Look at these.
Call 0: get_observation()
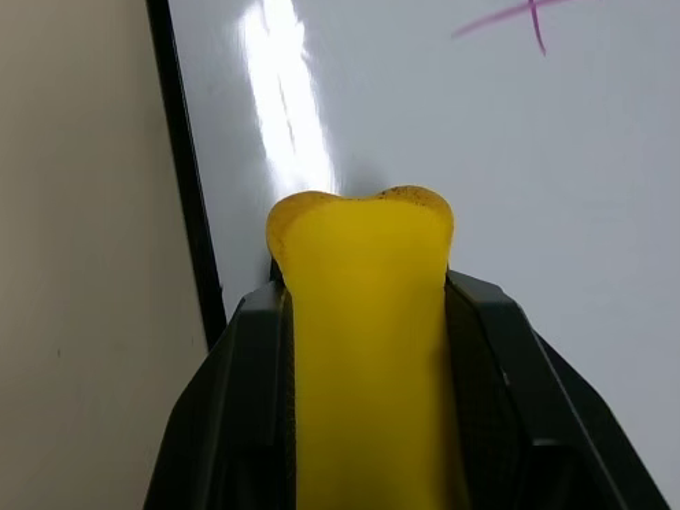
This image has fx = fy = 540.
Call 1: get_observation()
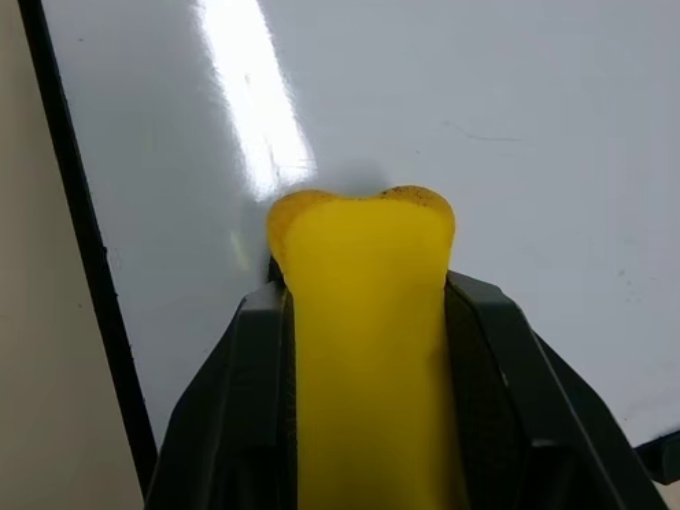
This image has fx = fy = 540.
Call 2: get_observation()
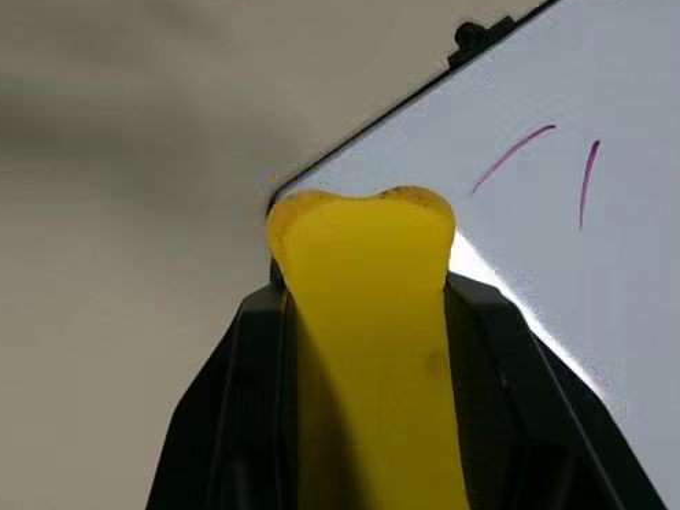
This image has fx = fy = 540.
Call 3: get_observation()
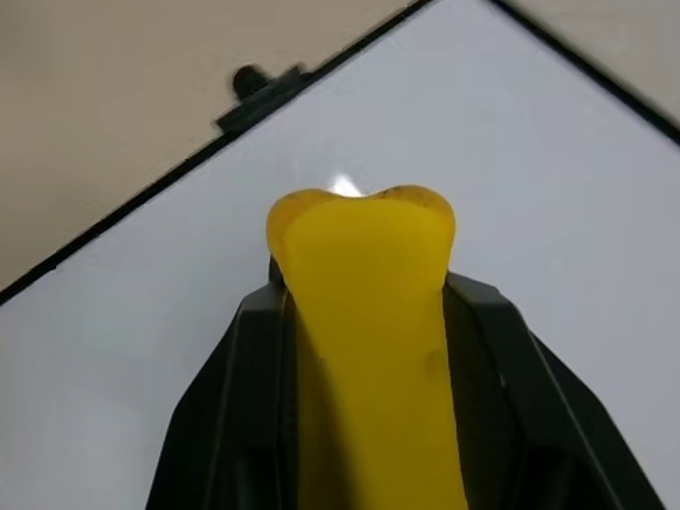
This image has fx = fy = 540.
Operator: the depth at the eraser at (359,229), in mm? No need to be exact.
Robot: 95 millimetres
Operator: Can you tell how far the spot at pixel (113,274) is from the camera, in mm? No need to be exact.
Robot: 154 millimetres
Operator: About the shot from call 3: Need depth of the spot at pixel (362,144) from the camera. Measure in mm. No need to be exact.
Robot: 151 millimetres
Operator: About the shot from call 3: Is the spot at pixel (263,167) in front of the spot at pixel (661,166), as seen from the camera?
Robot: nope
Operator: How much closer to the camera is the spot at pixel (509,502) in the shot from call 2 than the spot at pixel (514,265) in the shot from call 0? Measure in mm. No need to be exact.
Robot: 59 millimetres
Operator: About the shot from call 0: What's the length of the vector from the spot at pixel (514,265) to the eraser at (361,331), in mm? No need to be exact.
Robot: 53 millimetres
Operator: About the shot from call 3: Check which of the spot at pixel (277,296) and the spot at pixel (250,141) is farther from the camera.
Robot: the spot at pixel (250,141)
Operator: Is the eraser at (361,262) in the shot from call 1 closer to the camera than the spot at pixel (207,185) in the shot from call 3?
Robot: yep
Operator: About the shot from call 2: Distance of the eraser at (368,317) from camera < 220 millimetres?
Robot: yep
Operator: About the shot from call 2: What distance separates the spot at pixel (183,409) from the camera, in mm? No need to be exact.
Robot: 67 millimetres
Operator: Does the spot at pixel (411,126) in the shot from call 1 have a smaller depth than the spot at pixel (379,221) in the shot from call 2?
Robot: nope
